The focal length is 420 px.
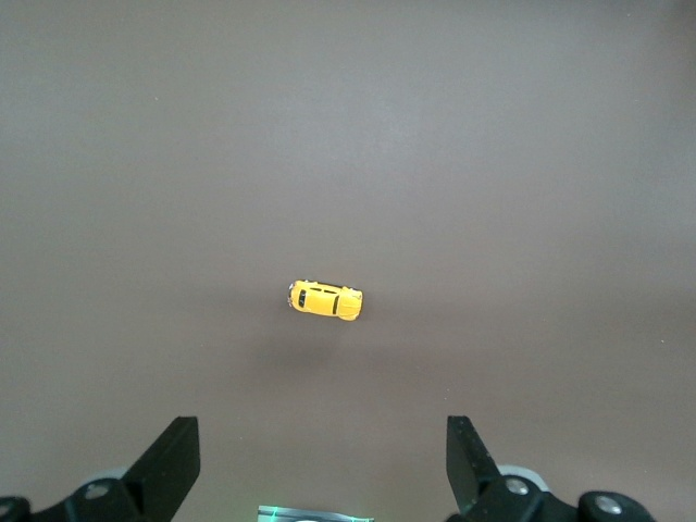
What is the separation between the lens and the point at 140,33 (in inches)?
23.23

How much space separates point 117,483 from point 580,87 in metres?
0.689

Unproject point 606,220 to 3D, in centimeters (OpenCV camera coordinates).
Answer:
(37.7, -6.7, 61.9)

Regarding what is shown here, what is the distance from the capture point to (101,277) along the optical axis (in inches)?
25.47

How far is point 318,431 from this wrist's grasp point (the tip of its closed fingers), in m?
0.558

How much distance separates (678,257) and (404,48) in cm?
50.9

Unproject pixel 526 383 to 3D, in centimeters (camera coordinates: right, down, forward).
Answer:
(27.7, 18.5, 66.1)

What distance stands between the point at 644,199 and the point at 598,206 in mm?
67

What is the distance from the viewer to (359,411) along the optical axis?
0.674 meters

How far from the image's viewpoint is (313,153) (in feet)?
2.007

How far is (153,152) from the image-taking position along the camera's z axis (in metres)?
0.616

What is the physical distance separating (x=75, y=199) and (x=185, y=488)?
626mm

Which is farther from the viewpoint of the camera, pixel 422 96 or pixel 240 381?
pixel 240 381

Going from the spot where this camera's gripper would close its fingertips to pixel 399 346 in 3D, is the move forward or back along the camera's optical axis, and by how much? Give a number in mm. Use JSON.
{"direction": "forward", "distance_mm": 492}

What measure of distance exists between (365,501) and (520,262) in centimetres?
46.5

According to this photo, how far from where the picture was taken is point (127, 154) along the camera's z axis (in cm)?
61.7

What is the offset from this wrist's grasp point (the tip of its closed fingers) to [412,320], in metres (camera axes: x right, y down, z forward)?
(0.105, 0.022, 0.485)

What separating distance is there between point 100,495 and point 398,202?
21.78 inches

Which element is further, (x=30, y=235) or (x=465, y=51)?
(x=30, y=235)

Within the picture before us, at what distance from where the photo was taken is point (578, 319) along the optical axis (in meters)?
0.644

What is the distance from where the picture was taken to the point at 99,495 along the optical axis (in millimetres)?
105

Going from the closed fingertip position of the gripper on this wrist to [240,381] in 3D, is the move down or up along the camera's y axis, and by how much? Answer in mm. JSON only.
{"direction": "down", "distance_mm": 122}

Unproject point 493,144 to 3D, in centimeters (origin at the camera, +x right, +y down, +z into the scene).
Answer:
(20.4, -17.5, 60.5)

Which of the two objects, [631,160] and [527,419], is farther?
[527,419]

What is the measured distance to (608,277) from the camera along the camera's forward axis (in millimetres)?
632
